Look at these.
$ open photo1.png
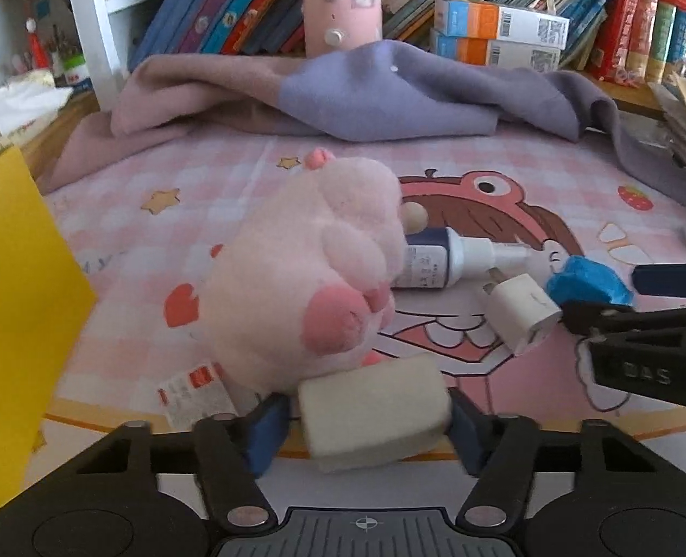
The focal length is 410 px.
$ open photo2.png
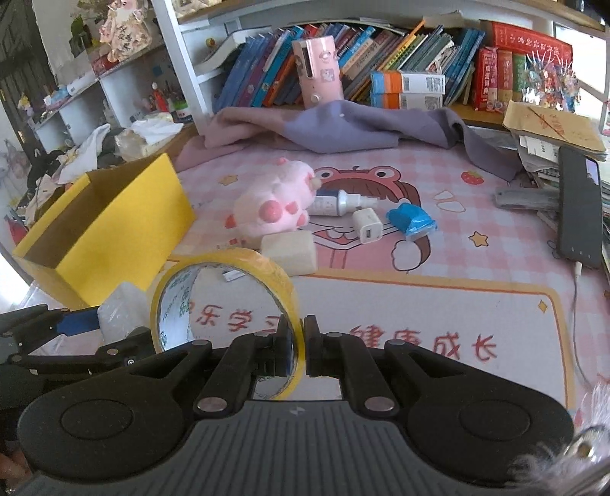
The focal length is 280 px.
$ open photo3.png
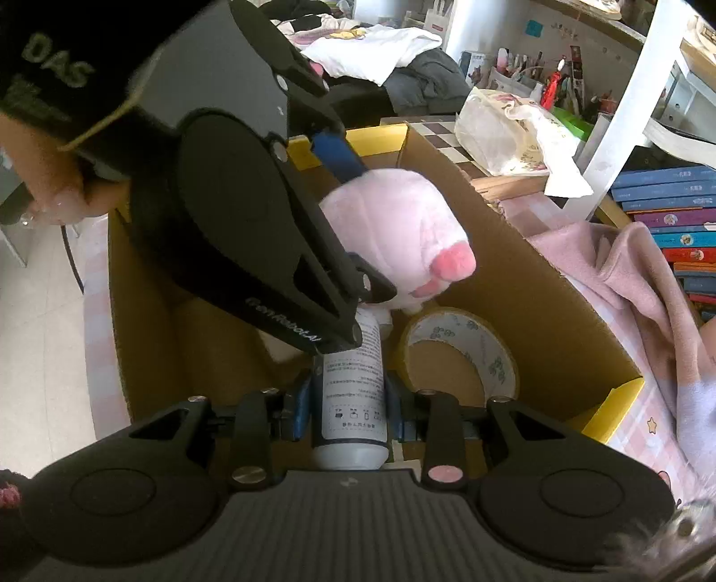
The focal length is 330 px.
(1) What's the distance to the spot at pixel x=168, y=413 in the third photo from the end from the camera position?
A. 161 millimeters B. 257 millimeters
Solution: A. 161 millimeters
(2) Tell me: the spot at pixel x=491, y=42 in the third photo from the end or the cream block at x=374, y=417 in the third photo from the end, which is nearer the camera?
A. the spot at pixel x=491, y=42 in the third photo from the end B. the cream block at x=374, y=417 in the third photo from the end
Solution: B. the cream block at x=374, y=417 in the third photo from the end
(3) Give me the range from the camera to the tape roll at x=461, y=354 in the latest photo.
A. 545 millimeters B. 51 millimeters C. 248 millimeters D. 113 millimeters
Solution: C. 248 millimeters
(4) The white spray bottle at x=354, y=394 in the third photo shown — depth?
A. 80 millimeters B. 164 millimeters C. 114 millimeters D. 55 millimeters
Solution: C. 114 millimeters
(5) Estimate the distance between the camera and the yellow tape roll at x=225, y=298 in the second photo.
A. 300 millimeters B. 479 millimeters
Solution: A. 300 millimeters
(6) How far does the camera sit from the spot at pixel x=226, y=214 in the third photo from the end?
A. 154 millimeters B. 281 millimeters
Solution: B. 281 millimeters
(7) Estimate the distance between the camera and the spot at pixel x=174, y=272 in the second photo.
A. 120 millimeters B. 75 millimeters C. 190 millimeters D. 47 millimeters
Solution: A. 120 millimeters
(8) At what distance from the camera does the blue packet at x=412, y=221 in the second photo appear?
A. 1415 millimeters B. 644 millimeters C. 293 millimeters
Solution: C. 293 millimeters
